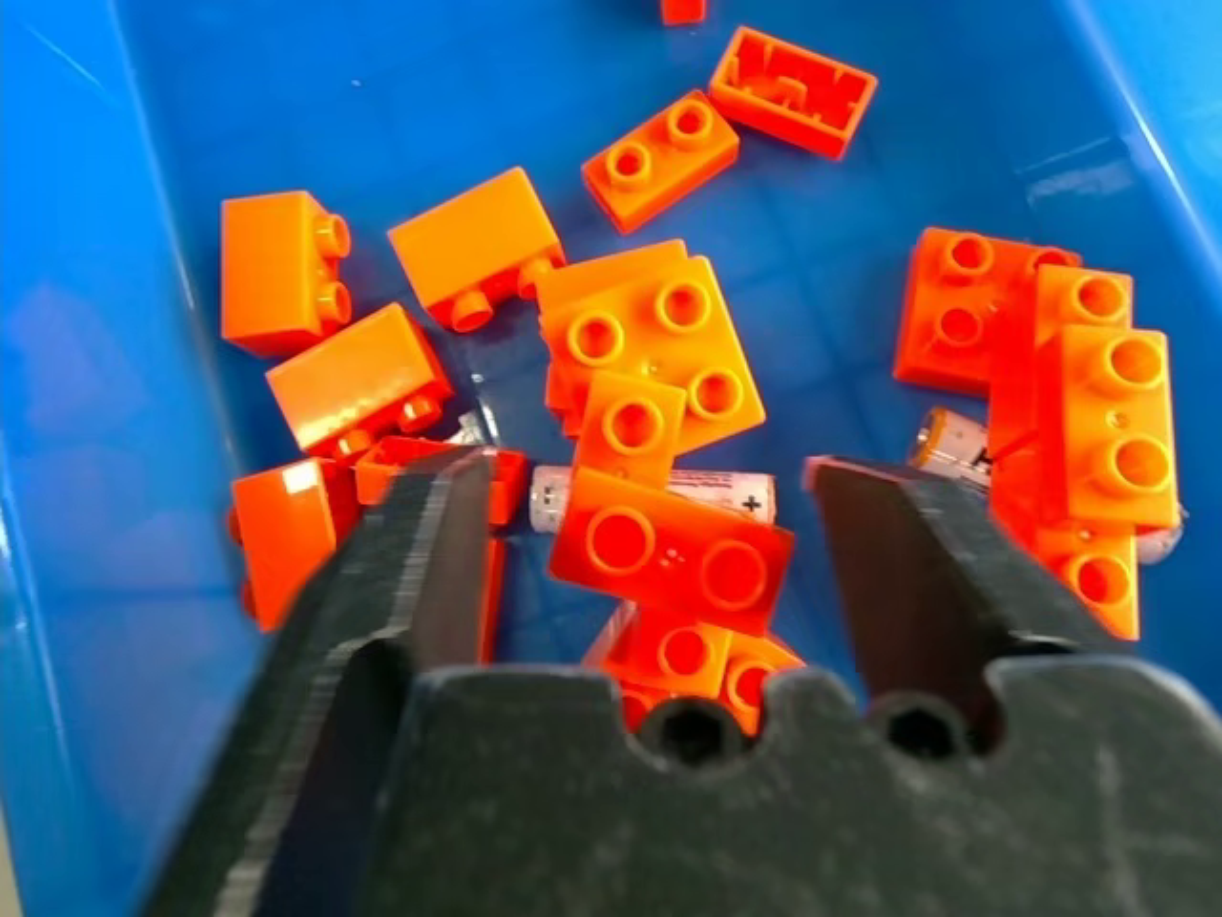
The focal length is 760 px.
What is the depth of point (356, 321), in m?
0.16
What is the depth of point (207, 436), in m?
0.15
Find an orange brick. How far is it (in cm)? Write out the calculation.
Location: (684, 144)
Edge pixels: (598, 204), (723, 120)
Apparent size = sqrt((723 - 598)^2 + (204 - 120)^2) = 151 px
Physical size ≈ 3.0 cm
Depth = focal length * physical size / apparent size = 760 * 3.0 / 151 = 15.1 cm
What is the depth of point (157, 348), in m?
0.15
